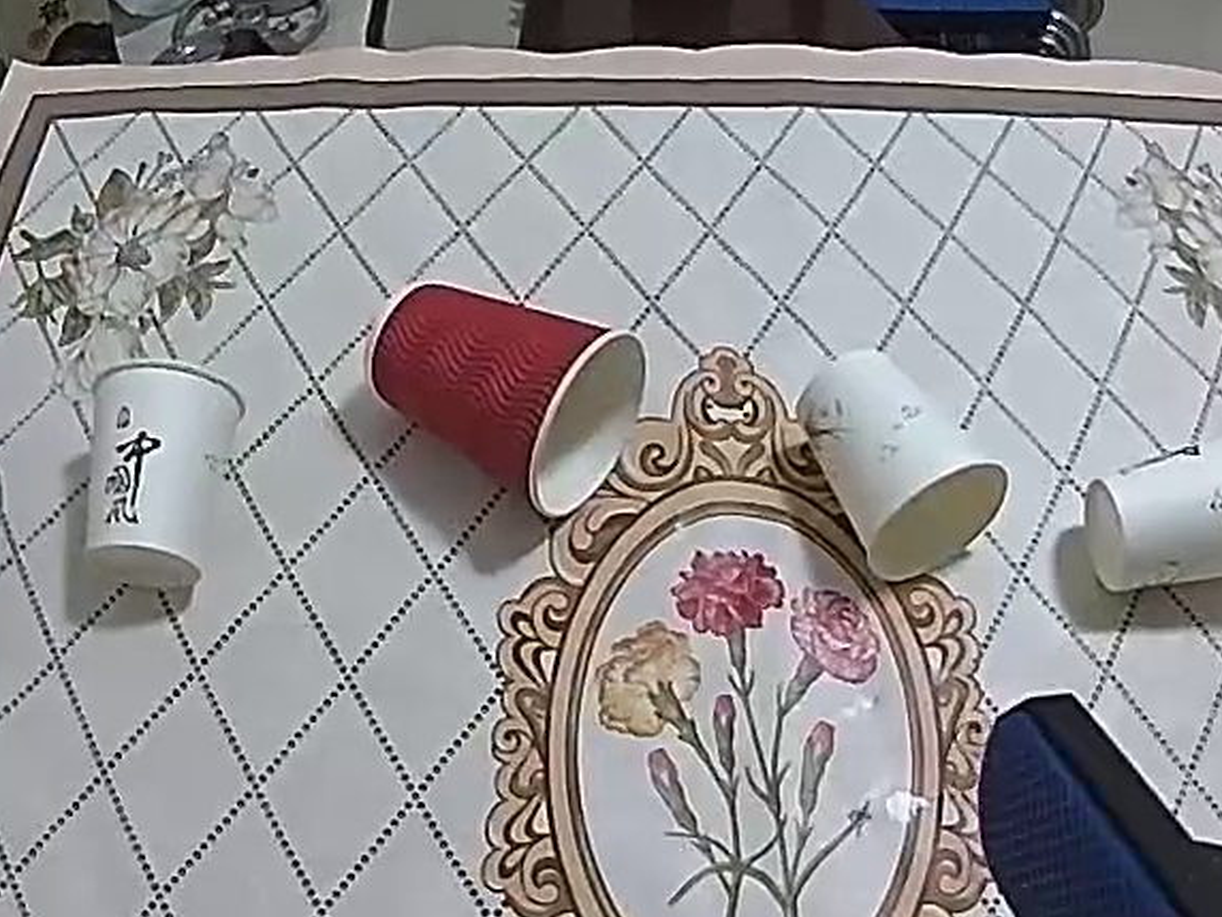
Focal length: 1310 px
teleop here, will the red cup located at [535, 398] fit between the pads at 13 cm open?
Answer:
Yes
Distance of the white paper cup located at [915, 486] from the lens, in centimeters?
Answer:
52.9 cm
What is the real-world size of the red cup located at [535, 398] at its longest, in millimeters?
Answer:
130 mm
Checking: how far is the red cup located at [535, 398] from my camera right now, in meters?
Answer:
0.564 m
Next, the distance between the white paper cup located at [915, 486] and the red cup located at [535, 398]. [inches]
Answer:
6.7 in
